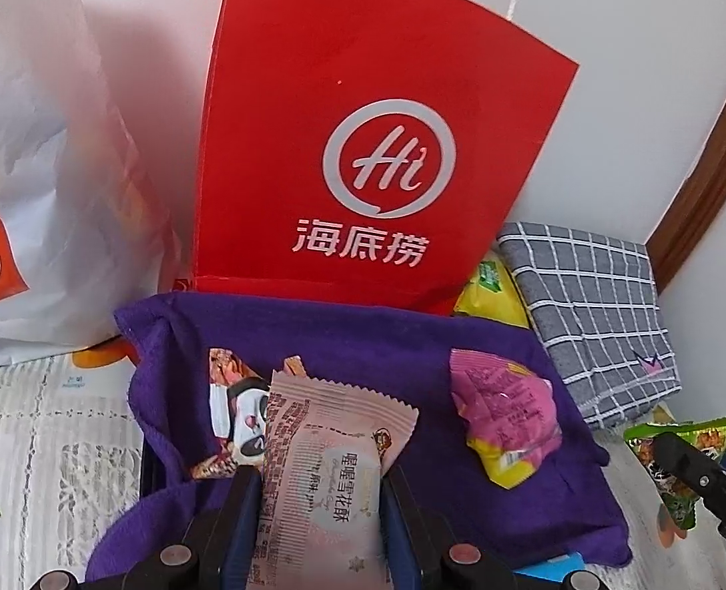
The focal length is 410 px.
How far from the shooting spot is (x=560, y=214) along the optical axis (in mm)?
489

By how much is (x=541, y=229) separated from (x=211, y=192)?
0.356 metres

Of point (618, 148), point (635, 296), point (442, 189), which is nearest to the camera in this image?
point (442, 189)

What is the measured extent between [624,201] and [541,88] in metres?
0.379

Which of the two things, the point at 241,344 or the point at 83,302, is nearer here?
the point at 83,302

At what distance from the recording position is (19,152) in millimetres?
132

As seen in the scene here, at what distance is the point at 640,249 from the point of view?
1.737ft

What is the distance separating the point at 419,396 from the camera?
1.015ft

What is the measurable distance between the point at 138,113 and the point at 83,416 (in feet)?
0.765

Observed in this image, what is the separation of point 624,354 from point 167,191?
1.719 feet

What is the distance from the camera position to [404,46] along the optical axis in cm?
19.9

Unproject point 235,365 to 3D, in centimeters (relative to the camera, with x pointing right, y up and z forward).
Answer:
(-6.8, -3.7, 21.0)

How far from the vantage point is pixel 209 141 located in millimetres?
208

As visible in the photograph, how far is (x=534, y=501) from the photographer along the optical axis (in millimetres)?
267

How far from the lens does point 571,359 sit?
35.5cm

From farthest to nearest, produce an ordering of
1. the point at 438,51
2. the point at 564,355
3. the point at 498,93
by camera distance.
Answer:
the point at 564,355
the point at 498,93
the point at 438,51

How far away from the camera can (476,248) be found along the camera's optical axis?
1.045 feet

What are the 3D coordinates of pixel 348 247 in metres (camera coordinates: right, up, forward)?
(-0.010, 0.033, 0.287)

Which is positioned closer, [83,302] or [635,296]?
[83,302]

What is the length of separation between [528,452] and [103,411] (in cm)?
28.9

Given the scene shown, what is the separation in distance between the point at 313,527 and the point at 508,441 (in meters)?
0.210

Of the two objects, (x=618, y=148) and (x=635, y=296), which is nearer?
(x=618, y=148)

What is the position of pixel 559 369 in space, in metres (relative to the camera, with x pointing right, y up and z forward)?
(0.186, -0.062, 0.351)
